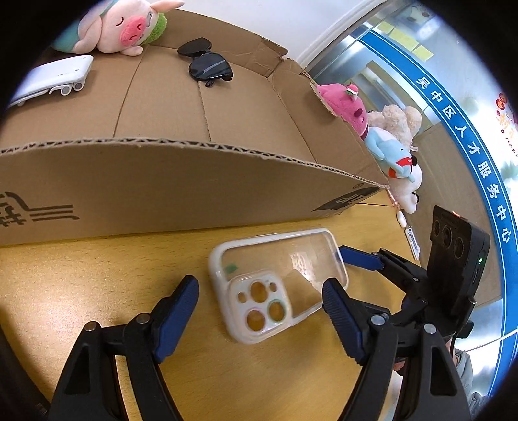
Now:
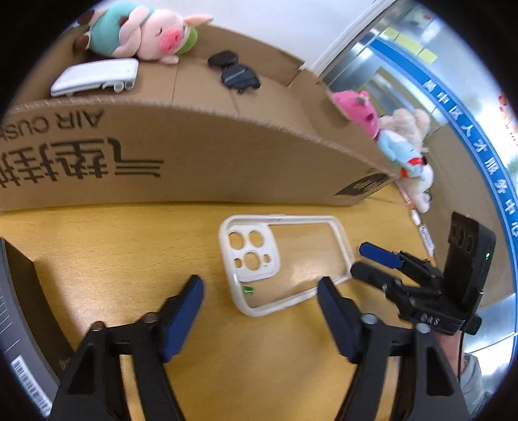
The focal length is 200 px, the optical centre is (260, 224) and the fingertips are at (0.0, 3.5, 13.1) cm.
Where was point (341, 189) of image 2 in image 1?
[323, 204]
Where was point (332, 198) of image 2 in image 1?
[312, 212]
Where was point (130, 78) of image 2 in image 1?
[79, 79]
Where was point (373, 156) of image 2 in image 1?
[361, 163]
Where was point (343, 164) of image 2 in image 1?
[329, 181]
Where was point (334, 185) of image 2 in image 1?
[316, 201]
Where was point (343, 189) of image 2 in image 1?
[325, 204]
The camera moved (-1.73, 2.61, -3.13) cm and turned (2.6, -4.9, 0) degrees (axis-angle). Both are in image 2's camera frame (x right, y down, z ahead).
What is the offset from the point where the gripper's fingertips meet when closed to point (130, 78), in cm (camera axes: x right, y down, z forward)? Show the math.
Match in image 1: (79, 79)
Lens distortion: too large to triangulate
Estimated depth ≈ 12.8 cm
Right of the camera ≈ -13.1 cm
Down from the camera ≈ -14.8 cm
Offset = (right, down, depth) - fingertips = (-13.1, -14.8, 12.8) - (0.0, 3.5, 13.1) = (-13.1, -18.3, -0.3) cm
Between the fingers? no
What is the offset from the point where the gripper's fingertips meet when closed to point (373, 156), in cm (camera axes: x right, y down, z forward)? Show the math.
Match in image 1: (361, 163)
Lens distortion: too large to triangulate
Estimated depth ≈ 24.8 cm
Right of the camera ≈ 16.8 cm
Down from the camera ≈ -10.0 cm
Offset = (right, down, depth) - fingertips = (16.8, -10.0, 24.8) - (0.0, 3.5, 13.1) = (16.8, -13.5, 11.7) cm
Between the fingers? no
